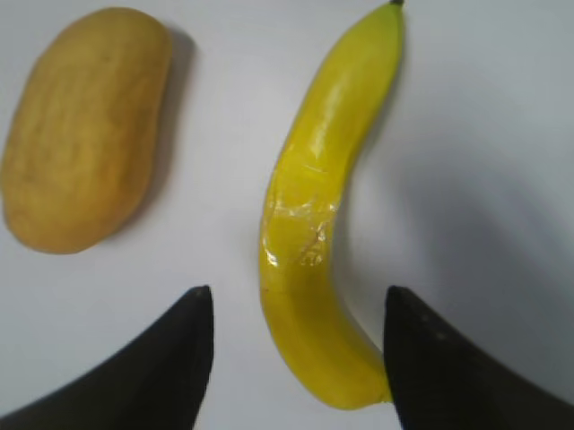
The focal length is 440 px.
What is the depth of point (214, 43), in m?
0.220
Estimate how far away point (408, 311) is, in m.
0.102
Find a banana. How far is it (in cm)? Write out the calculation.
Position in the image: (327, 354)
Opposite edges: (322, 401), (334, 47)
Apparent size = √((334 - 322)² + (401 - 47)²) = 354 px
Real size ≈ 15.2 cm
Distance from the camera = focal length × real size / apparent size = 440 × 15.2 / 354 = 18.9 cm
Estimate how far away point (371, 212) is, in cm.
21.6
